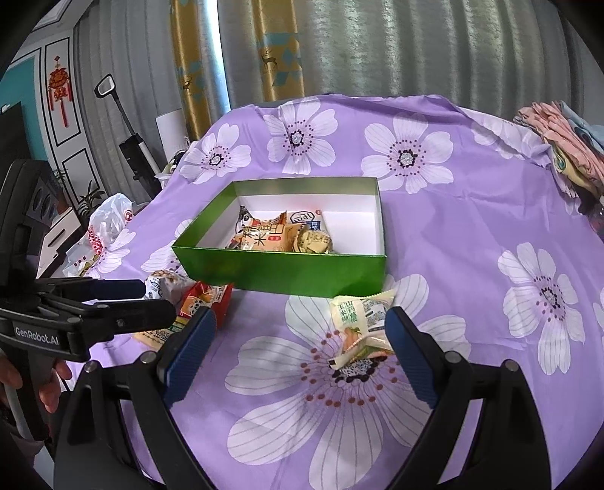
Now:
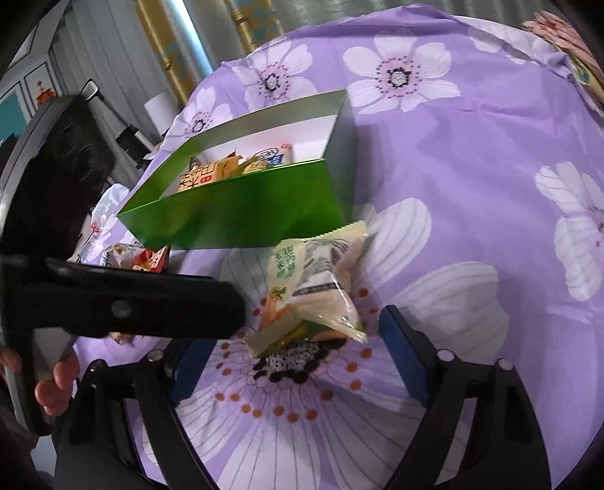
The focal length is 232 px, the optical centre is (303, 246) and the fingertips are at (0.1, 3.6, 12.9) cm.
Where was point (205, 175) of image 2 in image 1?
[273, 235]
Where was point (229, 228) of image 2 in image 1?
[290, 283]
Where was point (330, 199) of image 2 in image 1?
[377, 275]
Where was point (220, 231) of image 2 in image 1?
[282, 283]
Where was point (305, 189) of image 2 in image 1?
[366, 268]
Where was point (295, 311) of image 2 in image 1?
[365, 341]
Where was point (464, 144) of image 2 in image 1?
[452, 231]
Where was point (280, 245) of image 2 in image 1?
[338, 299]
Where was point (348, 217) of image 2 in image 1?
[381, 283]
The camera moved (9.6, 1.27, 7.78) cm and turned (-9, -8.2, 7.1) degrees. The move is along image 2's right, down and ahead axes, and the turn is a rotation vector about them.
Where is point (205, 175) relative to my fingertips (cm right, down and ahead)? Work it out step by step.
Match in image 1: (273, 235)
Lens distortion: too large to triangulate
Depth by eye ≈ 20.6 cm
Right of the camera ≈ -9.6 cm
Down from the camera ≈ -6.9 cm
From the fingertips = (right, down, depth) − fingertips = (-9.6, -6.9, 20.6) − (0.1, 3.6, 12.9) = (-9.7, -10.5, 7.7) cm
Between the fingers? no
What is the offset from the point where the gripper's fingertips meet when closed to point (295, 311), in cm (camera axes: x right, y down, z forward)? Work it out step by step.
Match in image 1: (365, 341)
Lens distortion: too large to triangulate
Depth by eye ≈ 10.9 cm
Right of the camera = (x − centre x) × depth / focal length = (295 − 303) × 10.9 / 232 = -0.4 cm
Down from the camera = (y − centre y) × depth / focal length = (311 − 246) × 10.9 / 232 = 3.1 cm
From the fingertips = (right, down, depth) − fingertips = (-0.4, 3.1, 10.9) − (0.1, 3.6, 12.9) = (-0.5, -0.5, -2.0) cm
Between the fingers? maybe
